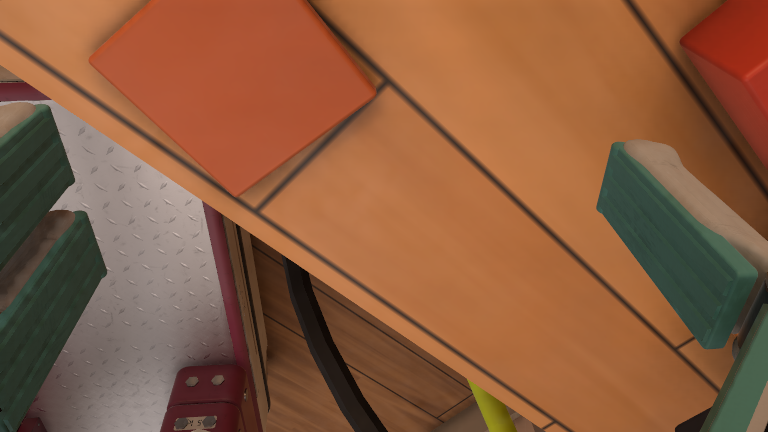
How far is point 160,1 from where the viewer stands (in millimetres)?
185

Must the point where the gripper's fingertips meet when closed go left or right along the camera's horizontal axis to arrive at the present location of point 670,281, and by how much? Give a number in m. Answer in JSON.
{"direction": "right", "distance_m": 0.063}

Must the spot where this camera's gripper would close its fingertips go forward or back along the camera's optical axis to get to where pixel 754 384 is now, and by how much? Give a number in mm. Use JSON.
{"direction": "back", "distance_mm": 59}

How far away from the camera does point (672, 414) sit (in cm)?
34.3

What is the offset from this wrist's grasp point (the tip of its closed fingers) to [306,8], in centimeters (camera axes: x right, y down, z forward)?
(-1.8, -6.2, 5.7)

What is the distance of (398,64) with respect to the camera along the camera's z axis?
21.0 cm

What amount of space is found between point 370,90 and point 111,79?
0.090 metres

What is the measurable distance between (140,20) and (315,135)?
0.070m

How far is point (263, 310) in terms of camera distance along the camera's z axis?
4.046 feet

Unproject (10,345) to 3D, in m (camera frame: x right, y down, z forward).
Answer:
(-0.066, 0.023, 0.100)

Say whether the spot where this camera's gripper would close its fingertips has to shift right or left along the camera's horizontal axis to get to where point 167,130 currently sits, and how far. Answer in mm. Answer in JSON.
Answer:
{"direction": "left", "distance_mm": 72}

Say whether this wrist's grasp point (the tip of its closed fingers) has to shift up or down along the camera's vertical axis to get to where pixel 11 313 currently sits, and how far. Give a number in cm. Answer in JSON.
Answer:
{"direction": "down", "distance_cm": 2.5}

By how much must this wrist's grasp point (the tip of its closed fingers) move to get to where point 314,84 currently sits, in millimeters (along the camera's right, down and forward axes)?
(-17, -40, 72)

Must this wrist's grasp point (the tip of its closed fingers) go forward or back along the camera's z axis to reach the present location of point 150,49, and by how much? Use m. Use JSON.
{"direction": "forward", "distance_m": 0.061}

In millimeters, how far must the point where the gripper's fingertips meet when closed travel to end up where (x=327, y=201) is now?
110

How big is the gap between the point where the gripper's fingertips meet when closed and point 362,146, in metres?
0.098

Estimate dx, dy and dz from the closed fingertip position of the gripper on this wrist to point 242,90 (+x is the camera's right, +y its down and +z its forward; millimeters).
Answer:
(-43, -37, 71)

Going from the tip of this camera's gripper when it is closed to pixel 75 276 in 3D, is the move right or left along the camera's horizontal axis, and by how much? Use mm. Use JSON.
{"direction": "left", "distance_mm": 59}

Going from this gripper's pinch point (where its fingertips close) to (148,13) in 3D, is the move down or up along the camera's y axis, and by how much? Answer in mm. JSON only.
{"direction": "up", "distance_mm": 59}

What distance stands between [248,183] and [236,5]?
68 millimetres
